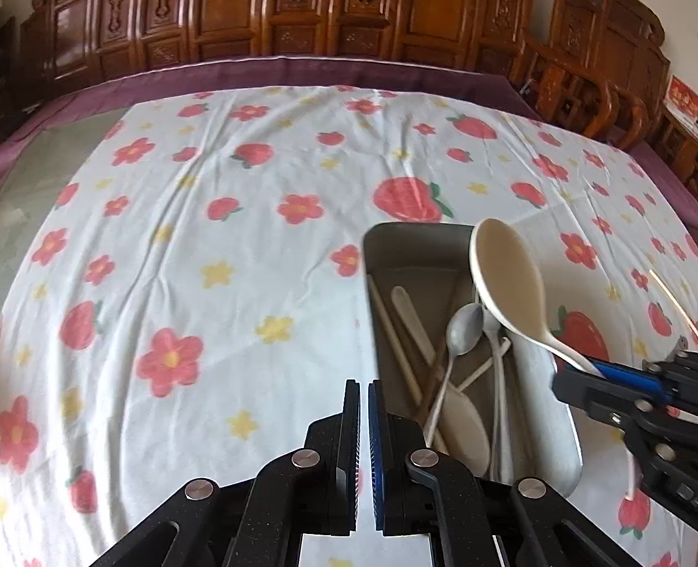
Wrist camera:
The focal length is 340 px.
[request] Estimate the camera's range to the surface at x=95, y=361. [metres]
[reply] 0.217m
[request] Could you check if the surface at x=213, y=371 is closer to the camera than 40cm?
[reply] yes
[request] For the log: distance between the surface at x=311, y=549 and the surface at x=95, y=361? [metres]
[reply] 0.214m
